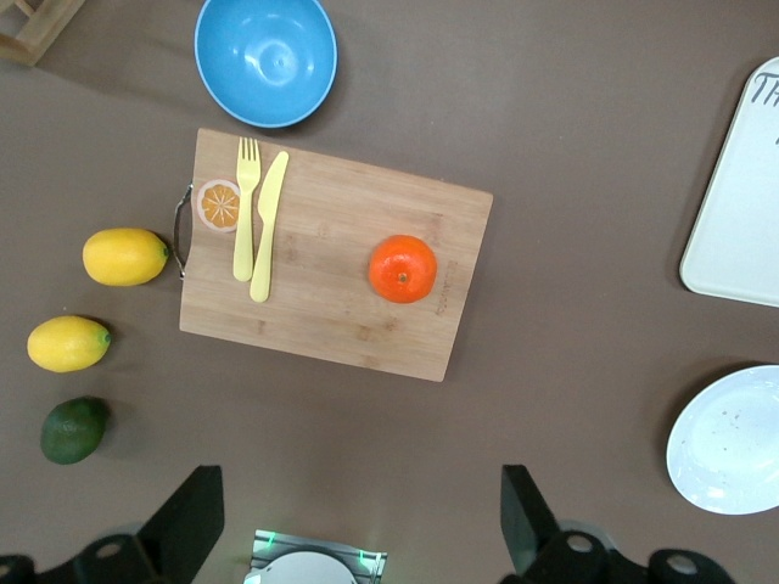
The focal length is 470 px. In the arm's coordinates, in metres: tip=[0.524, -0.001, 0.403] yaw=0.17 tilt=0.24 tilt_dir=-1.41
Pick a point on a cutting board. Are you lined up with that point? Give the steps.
Cutting board: at (323, 310)
Spot straight below the gripper: (382, 248)
Error right in the picture ≈ -0.074 m
Error up in the picture ≈ -0.082 m
Picture right, in the arm's axes = (cos(yaw), sin(yaw)) = (cos(0.17), sin(0.17)) = (0.986, 0.169)
Picture up, in the arm's axes = (-sin(yaw), cos(yaw)) = (-0.169, 0.986)
Move = error right · picture right + error up · picture up = -0.074 · (0.986, 0.169) + (-0.082) · (-0.169, 0.986) = (-0.059, -0.093) m
Target = tip + move = (0.524, -0.001) + (-0.059, -0.093) = (0.465, -0.094) m
Distance to move = √((-0.059)² + (-0.093)²) = 0.110 m
Lined up (within 0.02 m)? 0.110 ≥ 0.02, so no
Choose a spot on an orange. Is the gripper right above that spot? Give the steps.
Orange: at (404, 267)
Spot straight below the gripper: (382, 248)
Error right in the picture ≈ 0.023 m
Error up in the picture ≈ -0.015 m
Picture right, in the arm's axes = (cos(yaw), sin(yaw)) = (cos(0.17), sin(0.17)) = (0.986, 0.169)
Picture up, in the arm's axes = (-sin(yaw), cos(yaw)) = (-0.169, 0.986)
Move = error right · picture right + error up · picture up = 0.023 · (0.986, 0.169) + (-0.015) · (-0.169, 0.986) = (0.025, -0.011) m
Target = tip + move = (0.524, -0.001) + (0.025, -0.011) = (0.549, -0.012) m
Distance to move = √(0.025² + (-0.011)²) = 0.027 m
Lined up (within 0.02 m)? 0.027 ≥ 0.02, so no
